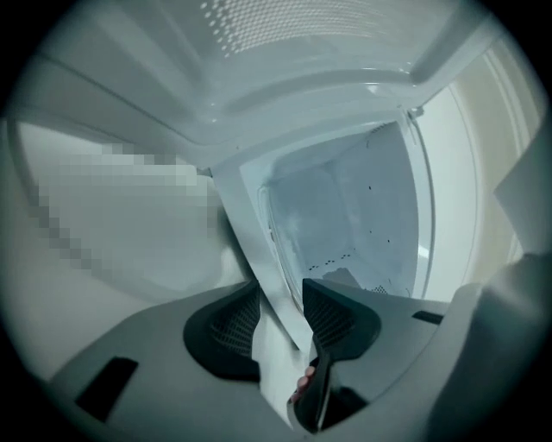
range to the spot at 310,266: 38 centimetres
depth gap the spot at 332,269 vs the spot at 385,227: 14 centimetres
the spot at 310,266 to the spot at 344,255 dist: 11 centimetres
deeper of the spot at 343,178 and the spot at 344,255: the spot at 344,255
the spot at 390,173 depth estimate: 15 centimetres
